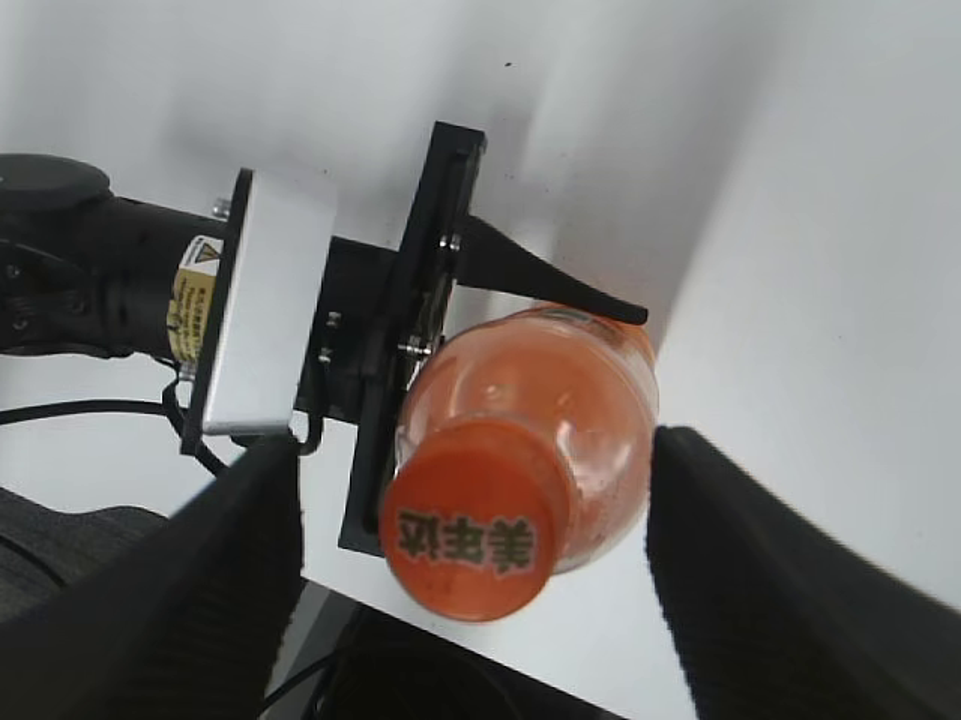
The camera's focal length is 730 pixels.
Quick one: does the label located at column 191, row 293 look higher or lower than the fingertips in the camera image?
higher
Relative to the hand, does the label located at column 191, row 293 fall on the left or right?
left
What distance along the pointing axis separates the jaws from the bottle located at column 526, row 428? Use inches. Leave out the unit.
0.3
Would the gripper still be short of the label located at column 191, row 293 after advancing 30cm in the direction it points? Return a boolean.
false
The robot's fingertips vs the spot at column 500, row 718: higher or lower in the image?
higher
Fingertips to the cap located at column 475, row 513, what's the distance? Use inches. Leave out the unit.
0.3
